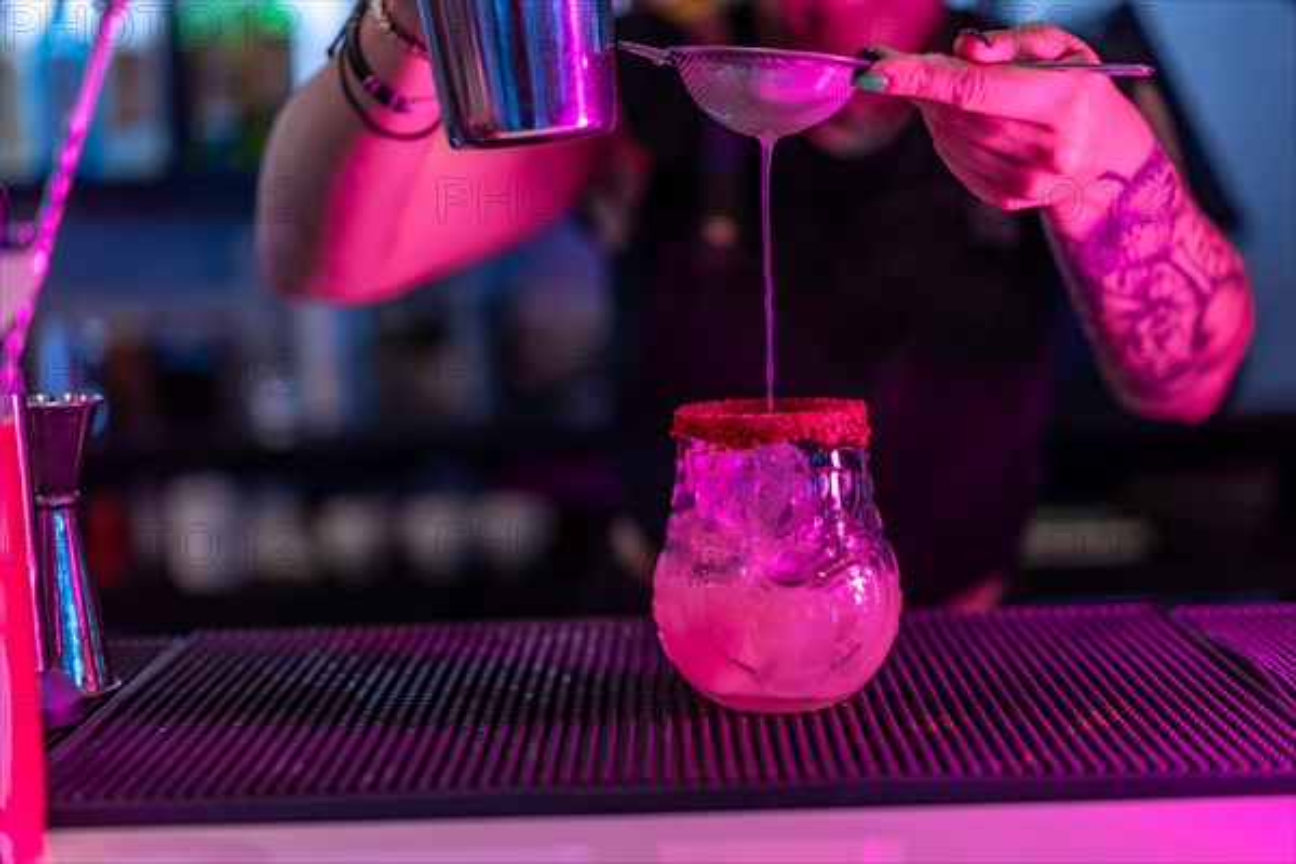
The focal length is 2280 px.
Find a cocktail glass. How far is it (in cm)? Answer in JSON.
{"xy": [776, 556], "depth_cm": 77.2}
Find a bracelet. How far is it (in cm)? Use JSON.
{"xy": [379, 83], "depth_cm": 98.7}
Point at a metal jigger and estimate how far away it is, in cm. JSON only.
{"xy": [61, 554], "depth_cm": 83.7}
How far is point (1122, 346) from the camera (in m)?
1.080
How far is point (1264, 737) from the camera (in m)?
0.763
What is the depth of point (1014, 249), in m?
1.256
